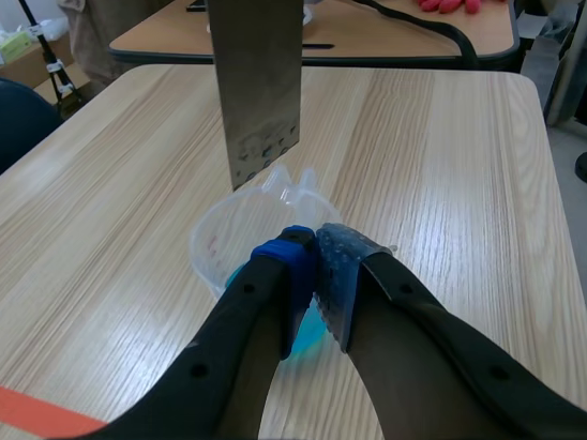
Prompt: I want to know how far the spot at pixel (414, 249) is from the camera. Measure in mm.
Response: 346 millimetres

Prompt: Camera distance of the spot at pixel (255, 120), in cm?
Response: 16.8 centimetres

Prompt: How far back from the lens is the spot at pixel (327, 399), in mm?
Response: 263 millimetres

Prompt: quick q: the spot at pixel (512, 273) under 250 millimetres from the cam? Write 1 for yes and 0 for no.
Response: 0

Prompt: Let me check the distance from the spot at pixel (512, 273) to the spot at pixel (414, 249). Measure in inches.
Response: 2.9 inches

